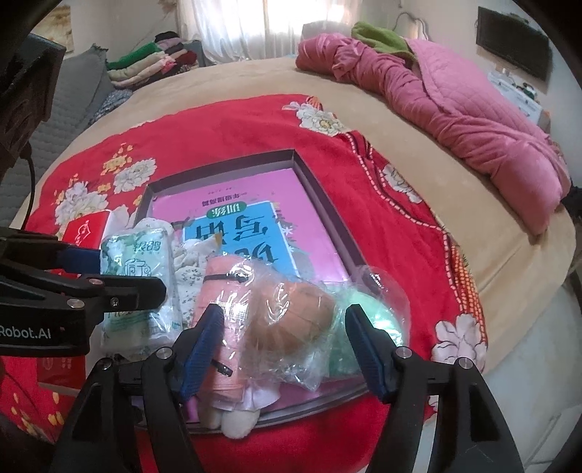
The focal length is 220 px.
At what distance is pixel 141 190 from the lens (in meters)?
0.314

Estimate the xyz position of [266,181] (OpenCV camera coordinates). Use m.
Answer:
(-0.027, -0.093, 0.299)

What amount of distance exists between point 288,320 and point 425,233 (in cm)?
21.9

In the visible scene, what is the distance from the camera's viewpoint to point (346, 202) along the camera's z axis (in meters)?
0.264

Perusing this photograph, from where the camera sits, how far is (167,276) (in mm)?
123

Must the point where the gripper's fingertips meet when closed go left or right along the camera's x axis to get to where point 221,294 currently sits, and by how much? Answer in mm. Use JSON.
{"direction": "left", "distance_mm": 42}

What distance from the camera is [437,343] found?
0.525 feet

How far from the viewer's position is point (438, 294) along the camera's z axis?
7.55 inches

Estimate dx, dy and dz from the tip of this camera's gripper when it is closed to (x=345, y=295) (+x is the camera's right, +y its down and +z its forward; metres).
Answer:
(0.036, -0.007, 0.009)

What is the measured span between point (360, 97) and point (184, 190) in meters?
0.632

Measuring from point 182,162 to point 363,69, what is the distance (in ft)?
2.337

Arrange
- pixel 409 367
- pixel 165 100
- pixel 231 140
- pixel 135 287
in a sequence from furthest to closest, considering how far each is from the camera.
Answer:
pixel 165 100 → pixel 231 140 → pixel 135 287 → pixel 409 367

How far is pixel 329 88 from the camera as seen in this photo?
629 millimetres

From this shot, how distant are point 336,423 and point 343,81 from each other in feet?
3.277

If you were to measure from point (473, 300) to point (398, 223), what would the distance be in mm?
131

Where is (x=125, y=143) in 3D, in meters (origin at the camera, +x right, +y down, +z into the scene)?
(-0.419, -0.274, 0.424)

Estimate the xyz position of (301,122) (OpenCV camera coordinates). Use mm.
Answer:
(30, -253, 400)

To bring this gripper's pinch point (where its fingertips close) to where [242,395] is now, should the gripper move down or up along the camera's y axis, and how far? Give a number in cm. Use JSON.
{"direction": "down", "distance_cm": 4.9}

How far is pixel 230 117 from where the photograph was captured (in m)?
0.427

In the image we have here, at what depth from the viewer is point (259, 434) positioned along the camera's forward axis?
0.129 m

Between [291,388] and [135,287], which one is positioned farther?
[291,388]

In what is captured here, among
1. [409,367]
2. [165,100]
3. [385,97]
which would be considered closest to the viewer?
[409,367]

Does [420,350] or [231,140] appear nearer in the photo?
[420,350]

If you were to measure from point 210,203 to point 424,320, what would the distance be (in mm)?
281

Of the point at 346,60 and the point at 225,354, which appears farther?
the point at 346,60

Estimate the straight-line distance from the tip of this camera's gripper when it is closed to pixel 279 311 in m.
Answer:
0.022

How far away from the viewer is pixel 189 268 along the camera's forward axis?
155mm
